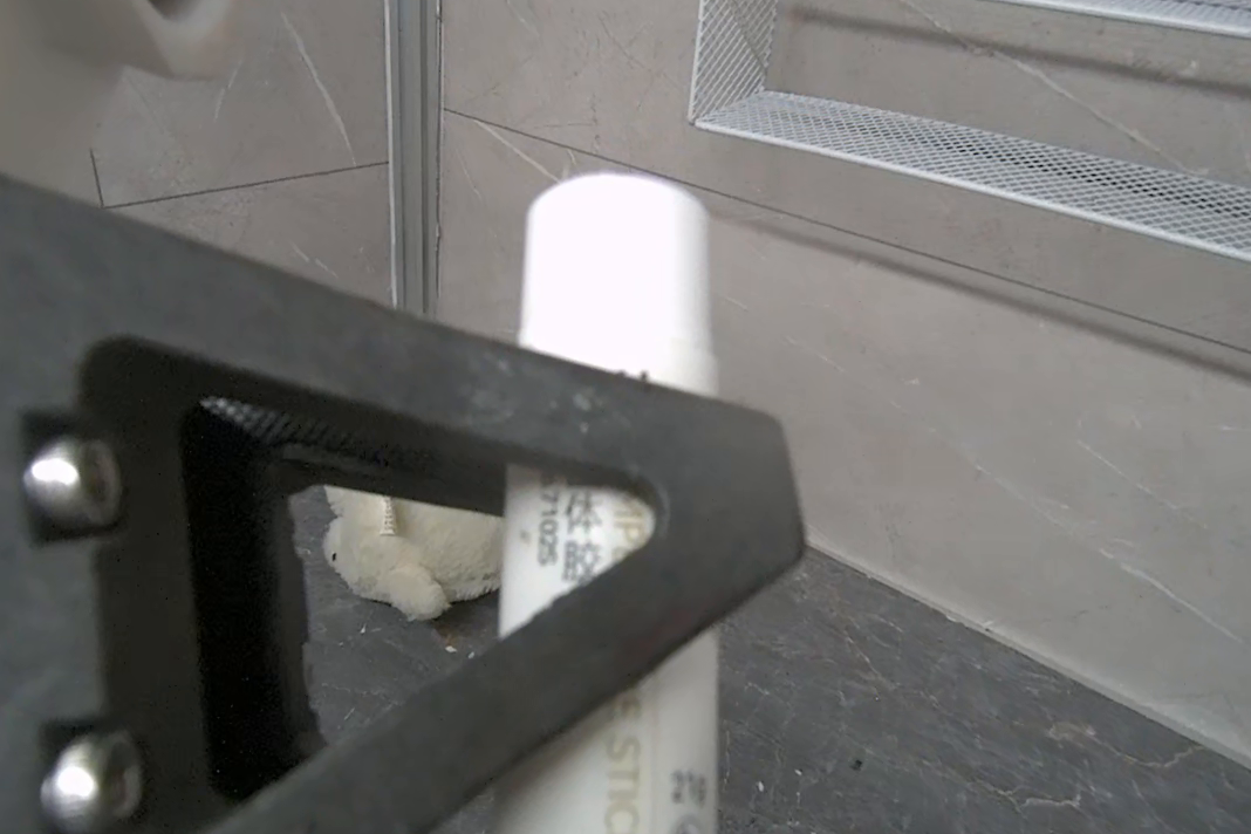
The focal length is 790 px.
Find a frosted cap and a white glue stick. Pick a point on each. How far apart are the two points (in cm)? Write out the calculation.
Frosted cap: at (613, 230), depth ≈ 8.9 cm
White glue stick: at (605, 815), depth ≈ 7.8 cm
Gap in the image plane ≈ 5.7 cm
Depth gap = 8.9 - 7.8 = 1.1 cm
Total distance = √(gap in the image plane² + depth gap²) = √(5.7² + 1.1²) = 5.8 cm
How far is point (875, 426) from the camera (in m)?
0.60
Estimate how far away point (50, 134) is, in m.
0.10
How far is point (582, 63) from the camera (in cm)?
64.6
